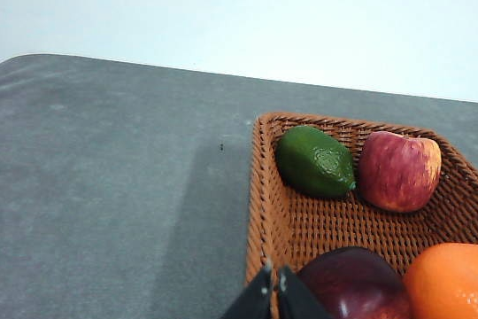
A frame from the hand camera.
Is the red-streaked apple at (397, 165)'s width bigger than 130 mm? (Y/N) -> N
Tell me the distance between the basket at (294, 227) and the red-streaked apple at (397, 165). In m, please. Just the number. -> 0.102
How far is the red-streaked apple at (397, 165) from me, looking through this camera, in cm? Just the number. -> 33.8
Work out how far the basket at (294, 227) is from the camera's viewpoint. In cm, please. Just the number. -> 34.0
